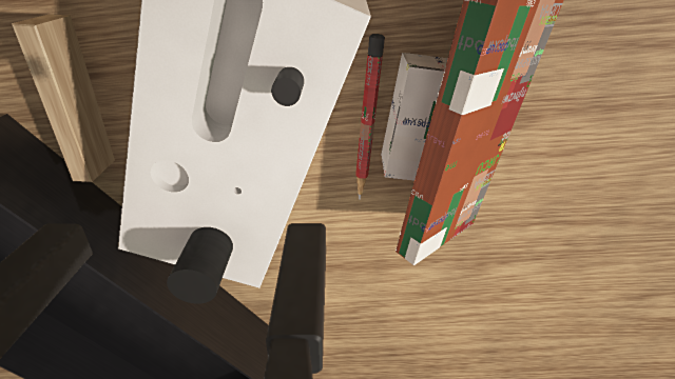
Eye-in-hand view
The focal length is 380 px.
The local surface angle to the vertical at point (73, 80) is 0°.
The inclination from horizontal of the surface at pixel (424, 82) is 0°.
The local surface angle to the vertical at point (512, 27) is 46°.
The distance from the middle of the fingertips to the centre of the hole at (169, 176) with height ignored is 0.072 m.
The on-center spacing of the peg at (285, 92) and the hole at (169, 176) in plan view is 0.089 m.
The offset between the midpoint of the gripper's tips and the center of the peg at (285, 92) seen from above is 0.017 m.
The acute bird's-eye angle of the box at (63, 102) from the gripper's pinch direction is 87°.
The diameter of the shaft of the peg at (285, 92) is 0.013 m.
